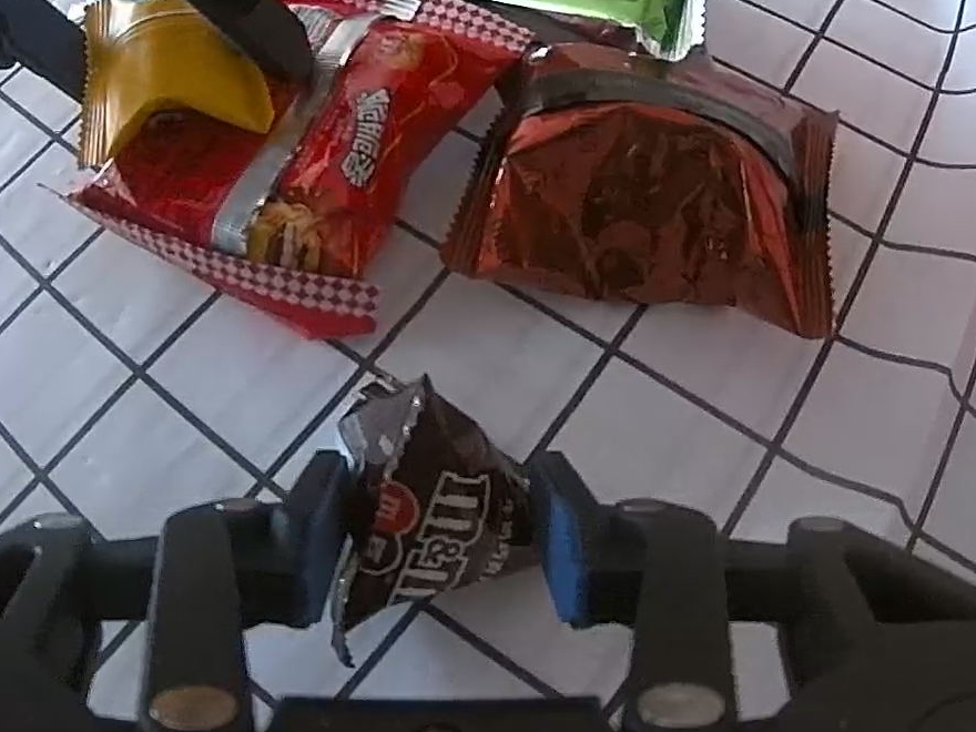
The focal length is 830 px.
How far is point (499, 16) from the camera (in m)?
0.219
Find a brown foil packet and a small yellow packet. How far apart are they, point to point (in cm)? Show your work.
Brown foil packet: at (628, 180), depth ≈ 18.4 cm
Small yellow packet: at (160, 54), depth ≈ 19.2 cm
Offset in the image plane ≈ 11.7 cm
Depth offset = 19.2 - 18.4 = 0.8 cm
Total distance = √(offset in the image plane² + depth offset²) = √(11.7² + 0.8²) = 11.7 cm
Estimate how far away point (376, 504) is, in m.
0.125
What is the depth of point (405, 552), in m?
0.128
